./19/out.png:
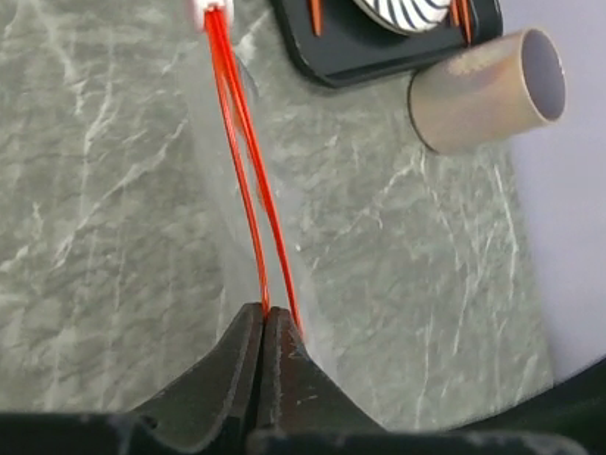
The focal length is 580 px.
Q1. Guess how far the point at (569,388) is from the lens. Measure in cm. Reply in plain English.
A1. I'd say 19 cm.

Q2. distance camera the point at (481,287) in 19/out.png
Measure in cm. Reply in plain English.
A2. I'd estimate 61 cm.

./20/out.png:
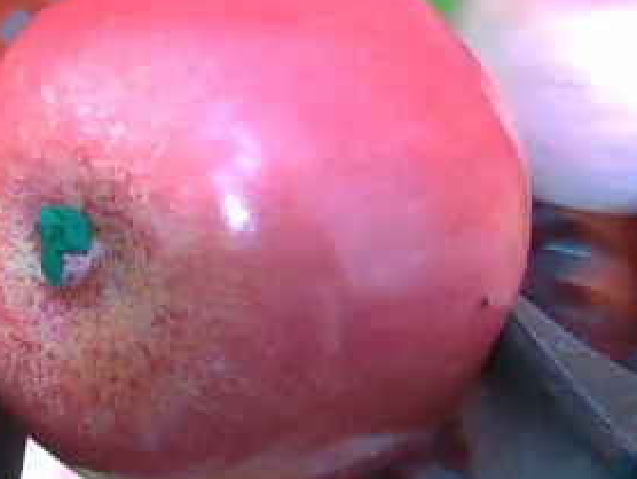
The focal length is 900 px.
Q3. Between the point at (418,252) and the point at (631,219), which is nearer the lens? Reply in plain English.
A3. The point at (418,252), it seems.

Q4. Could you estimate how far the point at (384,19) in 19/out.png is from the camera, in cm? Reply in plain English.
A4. Approximately 52 cm.

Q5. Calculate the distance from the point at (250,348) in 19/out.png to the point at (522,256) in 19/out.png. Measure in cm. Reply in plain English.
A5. Estimated: 62 cm.

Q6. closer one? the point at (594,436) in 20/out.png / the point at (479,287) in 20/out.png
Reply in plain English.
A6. The point at (594,436) in 20/out.png.

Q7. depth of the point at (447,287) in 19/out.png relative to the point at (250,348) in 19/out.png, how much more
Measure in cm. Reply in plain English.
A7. 45 cm behind.

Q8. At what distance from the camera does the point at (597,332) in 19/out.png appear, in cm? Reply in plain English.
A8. Estimated at 70 cm.

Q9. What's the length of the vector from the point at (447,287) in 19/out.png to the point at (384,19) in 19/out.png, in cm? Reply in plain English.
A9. 26 cm or so.

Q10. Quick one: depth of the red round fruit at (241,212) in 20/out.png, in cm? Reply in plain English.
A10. I'd estimate 10 cm.

